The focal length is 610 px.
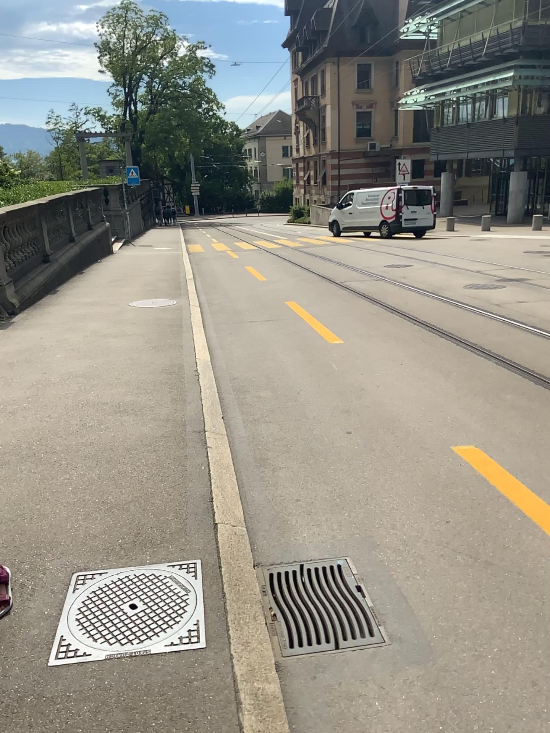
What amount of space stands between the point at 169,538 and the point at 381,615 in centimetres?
96

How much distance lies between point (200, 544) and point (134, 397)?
7.15 feet

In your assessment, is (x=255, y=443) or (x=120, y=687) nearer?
(x=120, y=687)

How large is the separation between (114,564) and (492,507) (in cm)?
183

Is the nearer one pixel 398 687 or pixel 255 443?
pixel 398 687

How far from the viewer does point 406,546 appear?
2.72 m

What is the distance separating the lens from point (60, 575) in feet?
7.98

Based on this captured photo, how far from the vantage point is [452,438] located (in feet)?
12.6

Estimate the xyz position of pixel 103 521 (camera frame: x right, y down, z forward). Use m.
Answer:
(-0.79, 0.76, 2.83)

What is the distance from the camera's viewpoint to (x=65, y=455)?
3.58 m

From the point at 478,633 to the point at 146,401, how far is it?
2.99 m

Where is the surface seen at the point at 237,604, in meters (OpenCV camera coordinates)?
(-0.13, 0.92, 2.27)

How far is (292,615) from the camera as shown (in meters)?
2.31

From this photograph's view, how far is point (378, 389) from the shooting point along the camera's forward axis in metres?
4.69

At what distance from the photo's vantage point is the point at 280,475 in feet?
11.2

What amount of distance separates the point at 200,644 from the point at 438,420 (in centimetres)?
252

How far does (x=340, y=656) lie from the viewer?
209cm

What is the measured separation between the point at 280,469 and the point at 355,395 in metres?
1.31

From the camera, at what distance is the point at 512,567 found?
2543 mm

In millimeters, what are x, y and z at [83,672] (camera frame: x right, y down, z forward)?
(-603, 995, 1928)
